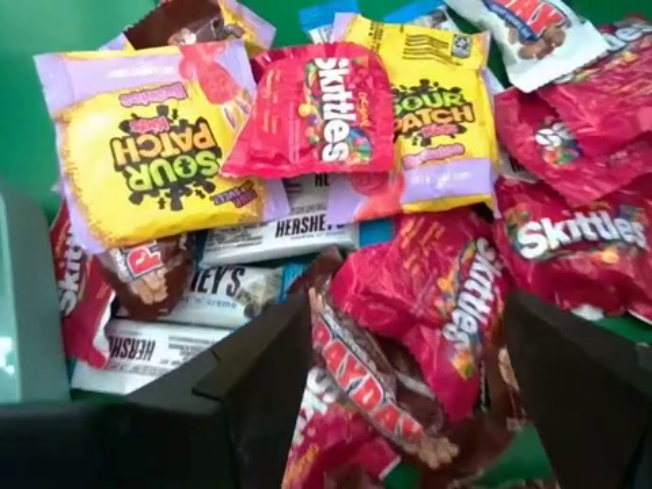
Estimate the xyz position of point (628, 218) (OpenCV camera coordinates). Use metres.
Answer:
(0.122, -0.011, 0.169)

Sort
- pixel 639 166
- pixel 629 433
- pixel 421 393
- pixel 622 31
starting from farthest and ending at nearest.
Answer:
1. pixel 622 31
2. pixel 639 166
3. pixel 421 393
4. pixel 629 433

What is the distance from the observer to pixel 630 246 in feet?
0.535

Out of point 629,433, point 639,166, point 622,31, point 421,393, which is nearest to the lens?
point 629,433

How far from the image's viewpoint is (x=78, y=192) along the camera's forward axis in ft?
0.571

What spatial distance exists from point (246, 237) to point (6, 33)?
8.67 inches

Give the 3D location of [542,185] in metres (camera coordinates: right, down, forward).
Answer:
(0.092, -0.025, 0.180)

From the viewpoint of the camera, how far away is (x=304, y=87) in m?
0.186

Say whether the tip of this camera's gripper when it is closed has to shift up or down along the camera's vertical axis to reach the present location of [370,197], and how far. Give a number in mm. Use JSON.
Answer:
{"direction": "up", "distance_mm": 37}

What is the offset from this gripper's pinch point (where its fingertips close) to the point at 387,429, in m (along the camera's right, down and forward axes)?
(0.002, 0.045, 0.043)

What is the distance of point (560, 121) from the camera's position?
18.8cm

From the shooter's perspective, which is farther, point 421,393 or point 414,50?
point 414,50

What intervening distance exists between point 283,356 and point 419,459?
9.7 centimetres

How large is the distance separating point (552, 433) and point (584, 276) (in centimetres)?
10.4

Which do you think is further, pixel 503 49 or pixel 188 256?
pixel 503 49

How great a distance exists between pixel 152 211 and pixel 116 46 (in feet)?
0.256

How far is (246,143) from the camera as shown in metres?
0.185

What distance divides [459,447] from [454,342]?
0.036 meters

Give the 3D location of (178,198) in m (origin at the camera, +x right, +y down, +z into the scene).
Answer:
(-0.057, -0.018, 0.179)

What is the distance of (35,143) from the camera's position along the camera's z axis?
0.248 metres

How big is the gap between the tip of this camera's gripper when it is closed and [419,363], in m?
0.050

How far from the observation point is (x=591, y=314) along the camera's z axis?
17.1 cm

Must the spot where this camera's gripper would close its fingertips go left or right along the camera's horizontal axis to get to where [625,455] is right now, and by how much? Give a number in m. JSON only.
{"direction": "right", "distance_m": 0.025}

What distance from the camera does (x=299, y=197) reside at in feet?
0.633

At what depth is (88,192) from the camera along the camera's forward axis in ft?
0.569

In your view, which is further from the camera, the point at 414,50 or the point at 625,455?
the point at 414,50

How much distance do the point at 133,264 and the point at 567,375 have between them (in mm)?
159
